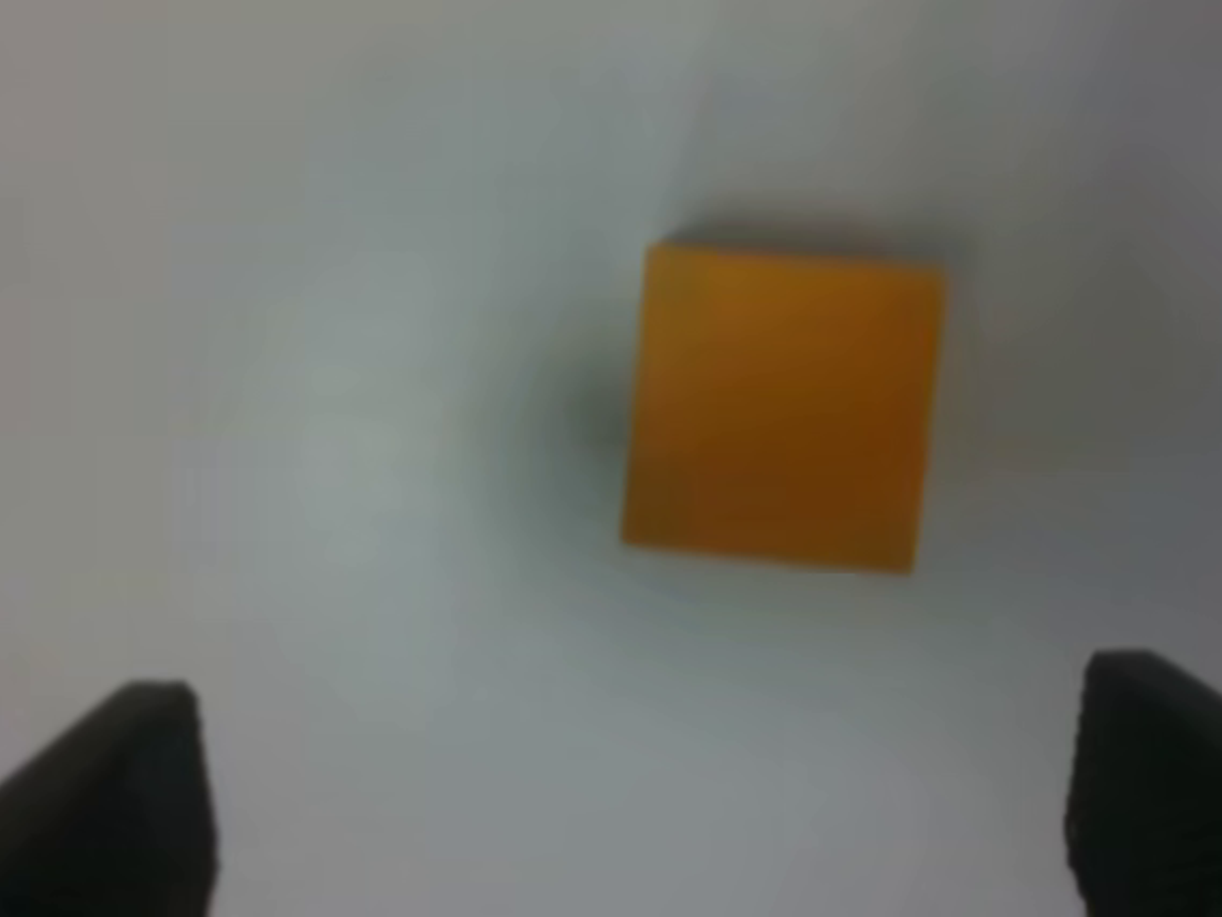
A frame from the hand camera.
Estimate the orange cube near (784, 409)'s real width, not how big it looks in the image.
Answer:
Approx. 3.9cm.
